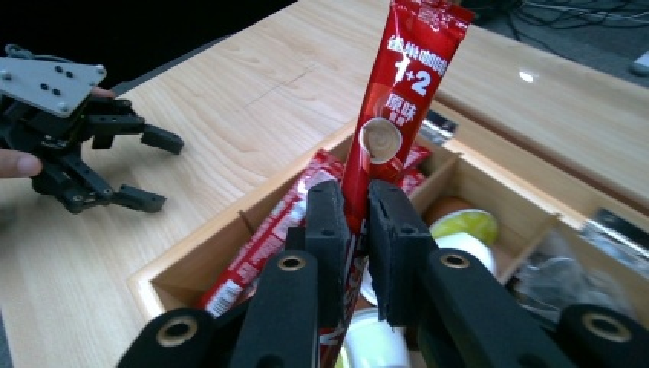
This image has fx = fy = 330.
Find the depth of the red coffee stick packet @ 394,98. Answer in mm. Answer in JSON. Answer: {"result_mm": 95}
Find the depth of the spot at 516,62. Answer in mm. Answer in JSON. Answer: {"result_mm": 397}
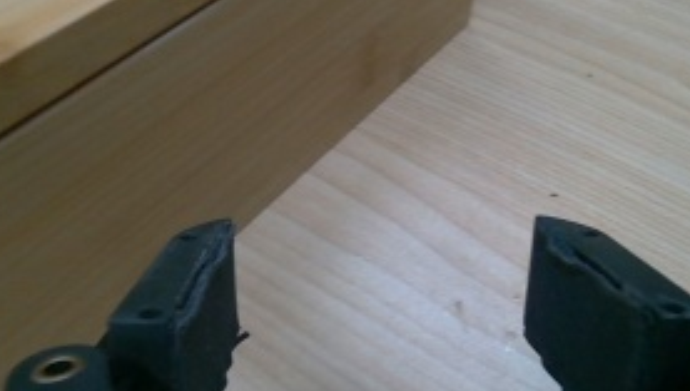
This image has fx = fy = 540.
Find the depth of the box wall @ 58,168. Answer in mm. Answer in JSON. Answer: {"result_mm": 106}
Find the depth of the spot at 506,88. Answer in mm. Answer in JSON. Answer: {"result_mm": 209}
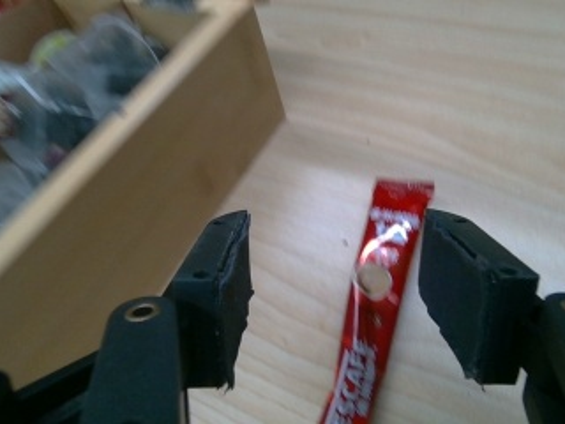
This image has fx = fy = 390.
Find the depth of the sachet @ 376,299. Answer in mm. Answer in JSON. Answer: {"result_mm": 153}
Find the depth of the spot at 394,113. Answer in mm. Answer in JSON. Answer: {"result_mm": 219}
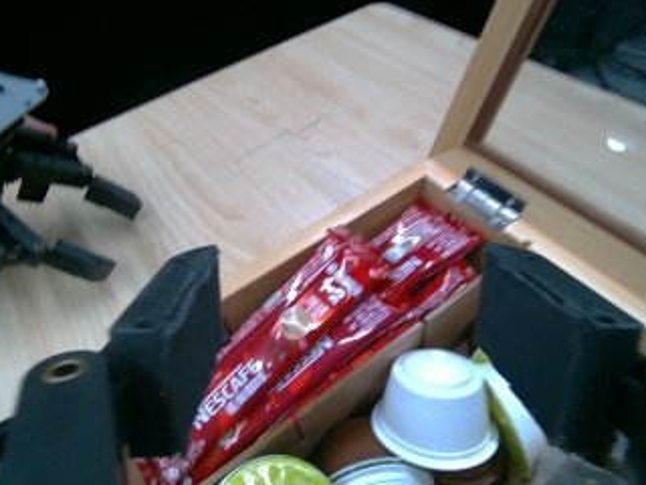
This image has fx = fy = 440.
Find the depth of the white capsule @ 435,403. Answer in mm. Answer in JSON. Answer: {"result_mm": 172}
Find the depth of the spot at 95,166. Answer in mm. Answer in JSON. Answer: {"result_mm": 405}
